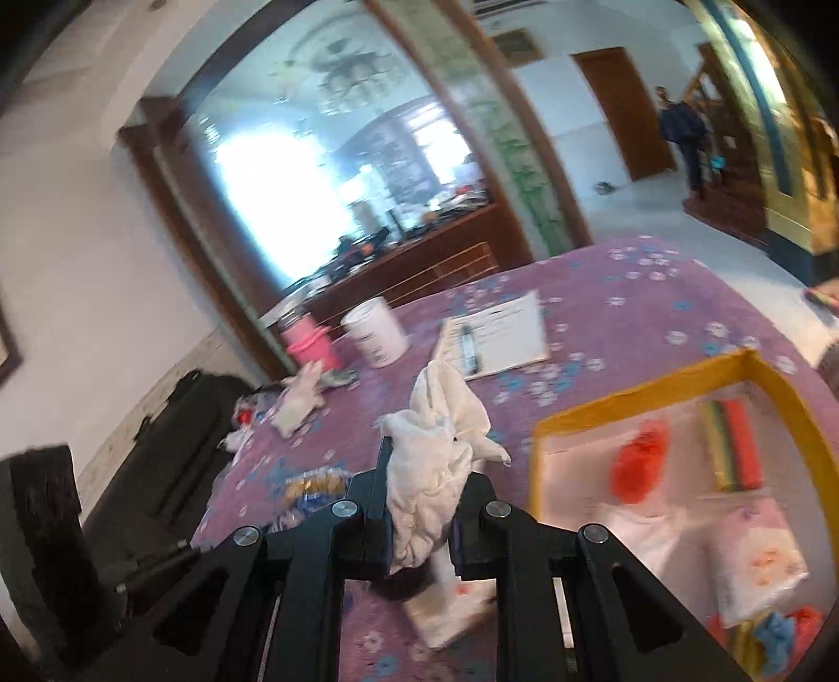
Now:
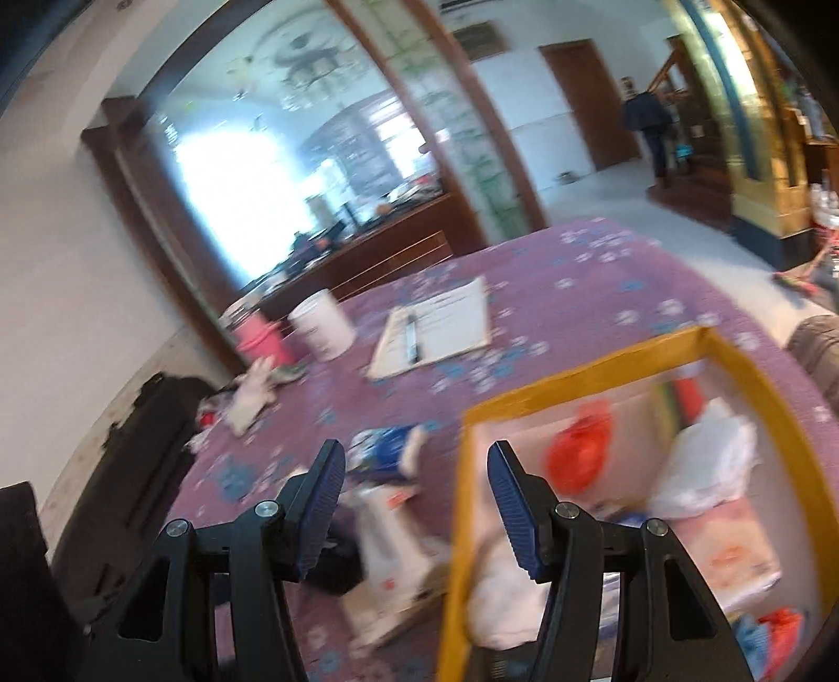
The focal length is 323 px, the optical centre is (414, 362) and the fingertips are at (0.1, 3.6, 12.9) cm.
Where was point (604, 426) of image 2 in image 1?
[662, 441]
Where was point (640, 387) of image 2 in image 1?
[693, 406]
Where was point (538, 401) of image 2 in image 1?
[602, 416]
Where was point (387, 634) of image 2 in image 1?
[452, 638]
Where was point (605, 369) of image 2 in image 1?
[663, 387]
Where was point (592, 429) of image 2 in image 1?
[651, 444]
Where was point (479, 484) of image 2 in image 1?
[547, 494]
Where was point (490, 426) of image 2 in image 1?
[557, 438]
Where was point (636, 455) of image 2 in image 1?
[689, 468]
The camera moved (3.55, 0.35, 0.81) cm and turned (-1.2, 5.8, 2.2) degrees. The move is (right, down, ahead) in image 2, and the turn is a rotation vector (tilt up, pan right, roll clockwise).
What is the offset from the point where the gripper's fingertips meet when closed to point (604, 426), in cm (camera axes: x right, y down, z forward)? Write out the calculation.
Match in image 1: (662, 441)
Lens distortion: too large to triangulate
Estimated depth ~ 17.7 cm
Right of the camera ~ 12.1 cm
Down from the camera ~ 4.1 cm
Offset = (right, down, depth) - fingertips = (12.1, 4.1, 17.7) - (0.1, 3.6, 12.9) = (12.0, 0.5, 4.8) cm
Between the fingers? no
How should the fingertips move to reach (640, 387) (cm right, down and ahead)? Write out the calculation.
Match in image 1: (693, 406)
Lens distortion: too large to triangulate
Estimated depth ~ 21.1 cm
Right of the camera ~ 18.1 cm
Down from the camera ~ 2.0 cm
Offset = (right, down, depth) - fingertips = (18.1, 2.0, 21.1) - (0.1, 3.6, 12.9) = (18.0, -1.6, 8.2) cm
Between the fingers? no
